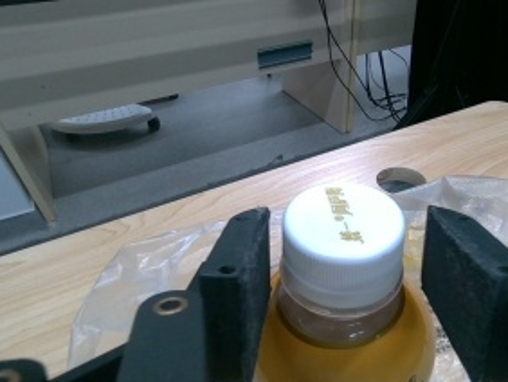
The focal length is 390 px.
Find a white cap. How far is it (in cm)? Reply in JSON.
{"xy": [341, 220], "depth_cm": 9.2}
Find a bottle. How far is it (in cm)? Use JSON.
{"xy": [344, 364], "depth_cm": 9.9}
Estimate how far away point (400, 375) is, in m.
0.101
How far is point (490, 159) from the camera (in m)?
0.421
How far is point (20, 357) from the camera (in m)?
0.248
